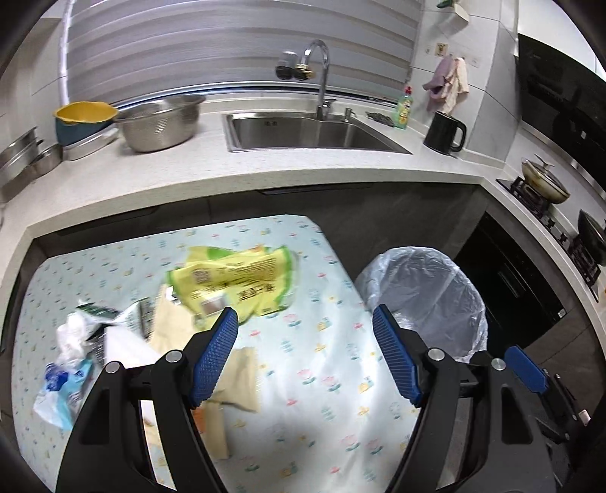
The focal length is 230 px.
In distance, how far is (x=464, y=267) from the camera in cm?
93.3

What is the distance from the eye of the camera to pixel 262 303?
29.0 cm

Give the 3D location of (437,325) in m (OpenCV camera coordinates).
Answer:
(0.297, 0.175, 0.438)

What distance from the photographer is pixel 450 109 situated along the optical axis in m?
0.746

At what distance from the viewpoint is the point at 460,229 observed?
92.2 centimetres

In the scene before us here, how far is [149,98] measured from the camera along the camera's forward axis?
0.633 m

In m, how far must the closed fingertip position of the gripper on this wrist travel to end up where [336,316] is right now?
0.188

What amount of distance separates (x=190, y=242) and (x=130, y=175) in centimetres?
24.1

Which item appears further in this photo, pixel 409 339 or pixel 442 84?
pixel 442 84

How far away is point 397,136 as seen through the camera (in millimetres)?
813

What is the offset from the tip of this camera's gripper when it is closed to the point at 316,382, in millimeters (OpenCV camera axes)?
(14, 121, 105)

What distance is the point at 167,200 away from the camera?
0.392 meters

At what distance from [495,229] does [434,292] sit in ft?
2.076

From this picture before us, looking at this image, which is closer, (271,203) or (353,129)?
(271,203)

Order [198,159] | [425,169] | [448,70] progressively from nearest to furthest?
[198,159]
[425,169]
[448,70]

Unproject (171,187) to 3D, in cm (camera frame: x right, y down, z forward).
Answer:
(-25.0, -11.1, 38.0)

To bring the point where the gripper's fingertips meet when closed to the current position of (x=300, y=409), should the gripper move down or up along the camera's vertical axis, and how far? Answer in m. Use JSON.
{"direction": "down", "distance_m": 0.143}

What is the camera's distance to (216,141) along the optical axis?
0.536 meters

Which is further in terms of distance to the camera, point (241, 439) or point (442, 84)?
point (442, 84)

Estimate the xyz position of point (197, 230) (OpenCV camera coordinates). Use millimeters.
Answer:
(-193, -29, 392)

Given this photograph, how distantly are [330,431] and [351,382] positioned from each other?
0.217ft

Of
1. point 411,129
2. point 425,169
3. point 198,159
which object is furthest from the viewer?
point 411,129

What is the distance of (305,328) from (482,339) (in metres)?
0.308

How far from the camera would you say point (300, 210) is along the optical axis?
550mm

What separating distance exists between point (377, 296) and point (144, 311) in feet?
1.049

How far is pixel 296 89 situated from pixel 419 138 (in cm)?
59.7

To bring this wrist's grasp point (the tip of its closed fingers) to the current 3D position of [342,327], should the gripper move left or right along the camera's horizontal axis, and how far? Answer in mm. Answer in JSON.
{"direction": "right", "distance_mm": 52}
